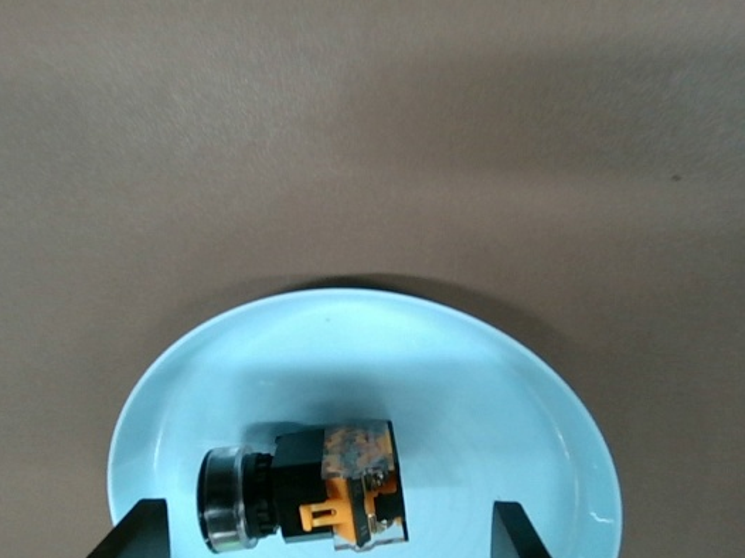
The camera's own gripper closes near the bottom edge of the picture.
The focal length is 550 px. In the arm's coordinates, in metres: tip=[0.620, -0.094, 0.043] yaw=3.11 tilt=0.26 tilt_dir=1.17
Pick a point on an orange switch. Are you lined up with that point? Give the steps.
Orange switch: pixel (317, 492)
Going straight down, the gripper lands at: (333, 514)
Gap right in the picture: about -0.005 m
Gap up in the picture: about 0.006 m
Picture right, in the arm's axes = (cos(yaw), sin(yaw)) = (cos(3.11), sin(3.11)) = (-1.000, 0.032)
Picture up, in the arm's axes = (-sin(yaw), cos(yaw)) = (-0.032, -1.000)
Move = gap right * picture right + gap up * picture up = -0.005 * (-1.000, 0.032) + 0.006 * (-0.032, -1.000) = (0.005, -0.006) m
New position = tip + move = (0.620, -0.094) + (0.005, -0.006) = (0.625, -0.100) m
Length of the move = sqrt(0.005^2 + (-0.006)^2) = 0.008 m
Lined up (within 0.02 m)? 0.008 < 0.02, so yes
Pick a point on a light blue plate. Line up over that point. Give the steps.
Light blue plate: pixel (473, 388)
Going straight down, the gripper lands at: (333, 514)
Gap right in the picture: about 0.044 m
Gap up in the picture: about 0.029 m
Picture right, in the arm's axes = (cos(yaw), sin(yaw)) = (cos(3.11), sin(3.11)) = (-1.000, 0.032)
Picture up, in the arm's axes = (-sin(yaw), cos(yaw)) = (-0.032, -1.000)
Move = gap right * picture right + gap up * picture up = 0.044 * (-1.000, 0.032) + 0.029 * (-0.032, -1.000) = (-0.045, -0.028) m
New position = tip + move = (0.620, -0.094) + (-0.045, -0.028) = (0.575, -0.122) m
Length of the move = sqrt((-0.045)^2 + (-0.028)^2) = 0.053 m
Lined up before moving (within 0.02 m)? 0.053 >= 0.02, so no
